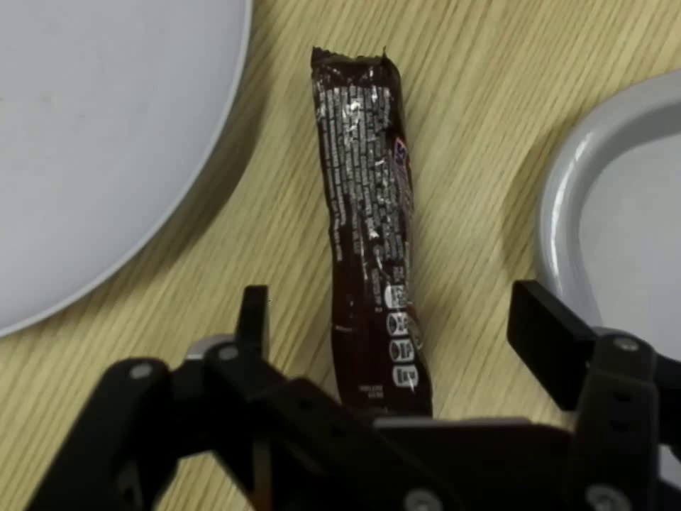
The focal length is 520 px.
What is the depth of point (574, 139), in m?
0.188
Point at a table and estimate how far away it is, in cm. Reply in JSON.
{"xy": [466, 178], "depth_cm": 19.9}
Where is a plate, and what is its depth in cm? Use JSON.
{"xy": [27, 155], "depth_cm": 20.1}
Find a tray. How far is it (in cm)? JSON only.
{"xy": [665, 234], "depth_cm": 19.7}
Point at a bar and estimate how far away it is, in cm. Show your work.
Location: (372, 231)
Edge pixels: (329, 235), (408, 227)
Apparent size = sqrt((408 - 329)^2 + (235 - 227)^2) = 79 px
Real size: about 2.6 cm
Depth = focal length * real size / apparent size = 520 * 2.6 / 79 = 17.1 cm
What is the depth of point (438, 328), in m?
0.196
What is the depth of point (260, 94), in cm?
20.2
